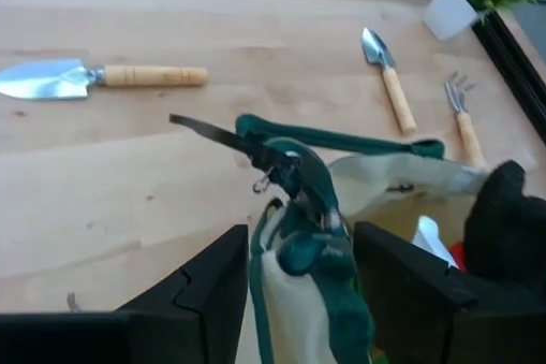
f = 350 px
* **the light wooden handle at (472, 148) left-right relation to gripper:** right
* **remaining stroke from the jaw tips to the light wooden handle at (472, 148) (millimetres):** 344
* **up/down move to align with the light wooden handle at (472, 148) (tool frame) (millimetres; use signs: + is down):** 69
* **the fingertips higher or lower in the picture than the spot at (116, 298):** higher
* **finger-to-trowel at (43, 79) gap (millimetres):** 270
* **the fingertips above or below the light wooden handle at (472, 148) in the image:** below
